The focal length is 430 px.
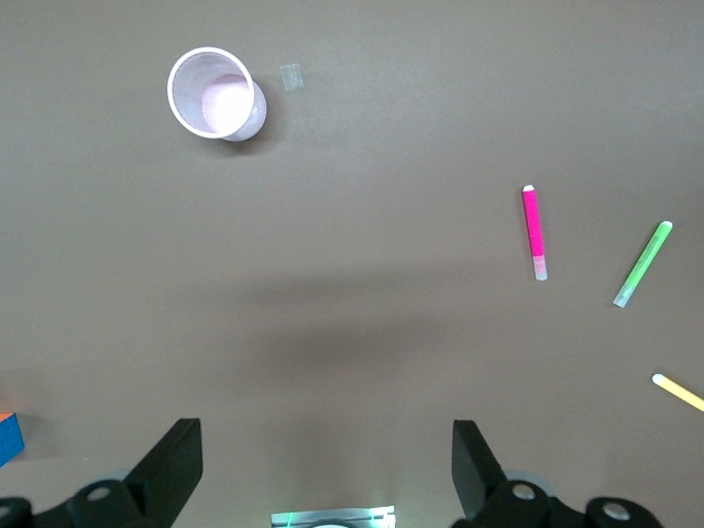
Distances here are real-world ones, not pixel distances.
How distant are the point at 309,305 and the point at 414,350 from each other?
164 mm

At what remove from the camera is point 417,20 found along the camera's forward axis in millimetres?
519

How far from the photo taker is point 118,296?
58.3 cm

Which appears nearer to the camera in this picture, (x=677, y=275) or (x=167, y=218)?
(x=167, y=218)

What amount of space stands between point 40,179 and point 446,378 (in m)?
0.613

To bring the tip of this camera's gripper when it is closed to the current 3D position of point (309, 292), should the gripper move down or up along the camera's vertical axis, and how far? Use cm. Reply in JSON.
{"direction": "up", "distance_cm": 3.0}

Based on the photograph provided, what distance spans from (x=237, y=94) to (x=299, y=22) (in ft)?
0.378

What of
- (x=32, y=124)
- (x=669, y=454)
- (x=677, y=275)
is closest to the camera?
(x=32, y=124)

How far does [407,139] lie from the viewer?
549 millimetres

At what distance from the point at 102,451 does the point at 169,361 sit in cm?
18.5

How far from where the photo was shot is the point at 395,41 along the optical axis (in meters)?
0.523

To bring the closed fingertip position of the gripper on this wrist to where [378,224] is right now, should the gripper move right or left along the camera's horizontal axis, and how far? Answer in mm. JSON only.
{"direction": "right", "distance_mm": 42}

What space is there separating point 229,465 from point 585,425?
55.0cm

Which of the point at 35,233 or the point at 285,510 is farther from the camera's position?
the point at 285,510

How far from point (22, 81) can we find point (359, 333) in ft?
1.744

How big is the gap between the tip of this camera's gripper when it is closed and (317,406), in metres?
0.487

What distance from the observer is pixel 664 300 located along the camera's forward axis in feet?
1.999

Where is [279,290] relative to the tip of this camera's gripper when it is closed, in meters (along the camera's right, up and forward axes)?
(-0.094, 0.032, 0.424)

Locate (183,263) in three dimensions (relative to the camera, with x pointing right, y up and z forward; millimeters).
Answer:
(-233, 7, 576)

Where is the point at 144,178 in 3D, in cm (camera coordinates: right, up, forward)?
(-27.4, 11.7, 55.0)

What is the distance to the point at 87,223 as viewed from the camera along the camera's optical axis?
0.560 metres

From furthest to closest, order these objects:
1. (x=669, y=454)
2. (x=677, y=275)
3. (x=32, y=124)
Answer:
(x=669, y=454), (x=677, y=275), (x=32, y=124)

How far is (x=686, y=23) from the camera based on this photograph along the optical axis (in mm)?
529

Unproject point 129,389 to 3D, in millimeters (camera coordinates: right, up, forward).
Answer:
(-328, -176, 614)

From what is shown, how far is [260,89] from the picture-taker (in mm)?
515

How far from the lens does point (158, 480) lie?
0.117 meters
